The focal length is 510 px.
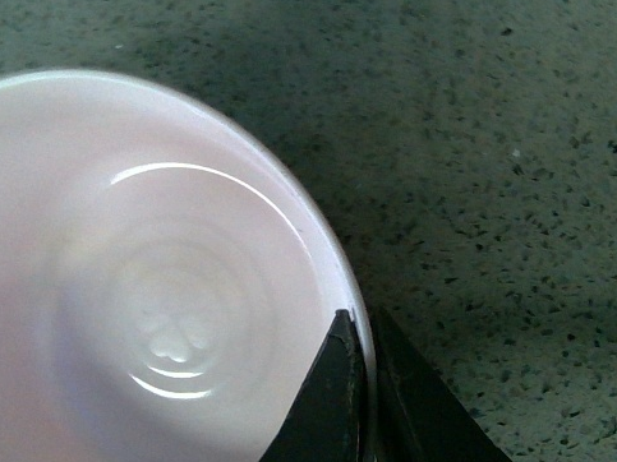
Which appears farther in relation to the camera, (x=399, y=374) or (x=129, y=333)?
(x=129, y=333)

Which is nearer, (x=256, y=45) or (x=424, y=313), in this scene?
(x=424, y=313)

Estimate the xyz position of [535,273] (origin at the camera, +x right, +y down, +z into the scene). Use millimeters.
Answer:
(55, 10, 122)

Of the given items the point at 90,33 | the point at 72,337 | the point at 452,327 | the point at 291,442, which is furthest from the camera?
the point at 90,33

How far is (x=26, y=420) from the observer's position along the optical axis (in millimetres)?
139

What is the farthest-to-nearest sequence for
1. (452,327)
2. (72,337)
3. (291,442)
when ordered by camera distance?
(72,337)
(452,327)
(291,442)

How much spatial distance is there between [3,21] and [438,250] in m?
0.165

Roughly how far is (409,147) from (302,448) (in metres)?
0.089

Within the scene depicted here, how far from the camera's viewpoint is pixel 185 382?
0.138 m

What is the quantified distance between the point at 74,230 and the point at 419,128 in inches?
3.85

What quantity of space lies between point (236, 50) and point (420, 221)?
75 millimetres

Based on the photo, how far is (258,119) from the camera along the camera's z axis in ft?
0.476

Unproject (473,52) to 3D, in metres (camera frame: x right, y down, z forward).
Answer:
(0.044, -0.048, 0.133)

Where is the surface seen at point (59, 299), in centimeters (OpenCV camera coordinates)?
(-7.0, 1.9, 14.5)

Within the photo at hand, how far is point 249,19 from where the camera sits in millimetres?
152

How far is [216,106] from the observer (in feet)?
0.491

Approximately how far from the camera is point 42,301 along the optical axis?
0.144 metres

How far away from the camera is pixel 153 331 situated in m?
0.139

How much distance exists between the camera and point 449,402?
73 mm

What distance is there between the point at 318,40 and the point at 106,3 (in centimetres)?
7.6

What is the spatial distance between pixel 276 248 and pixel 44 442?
82mm

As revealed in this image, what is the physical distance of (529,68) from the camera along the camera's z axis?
5.08 inches

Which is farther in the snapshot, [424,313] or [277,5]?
[277,5]
